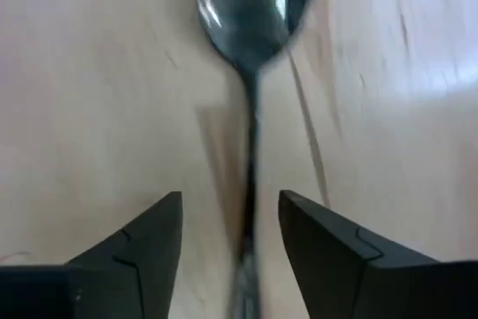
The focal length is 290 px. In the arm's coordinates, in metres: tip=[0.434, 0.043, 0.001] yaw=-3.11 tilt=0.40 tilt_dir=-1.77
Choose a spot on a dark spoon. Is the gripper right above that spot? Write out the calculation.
Dark spoon: at (247, 35)
Going straight down, the gripper lands at: (232, 203)
Error right in the picture ≈ 0.005 m
Error up in the picture ≈ 0.068 m
Picture right, in the arm's axes = (cos(yaw), sin(yaw)) = (cos(-3.11), sin(-3.11)) = (-1.000, -0.032)
Picture up, in the arm's axes = (-sin(yaw), cos(yaw)) = (0.032, -1.000)
Move = error right * picture right + error up * picture up = 0.005 * (-1.000, -0.032) + 0.068 * (0.032, -1.000) = (-0.003, -0.068) m
New position = tip + move = (0.434, 0.043) + (-0.003, -0.068) = (0.431, -0.025) m
Distance to move = sqrt((-0.003)^2 + (-0.068)^2) = 0.068 m
Lined up (within 0.02 m)? 0.068 >= 0.02, so no
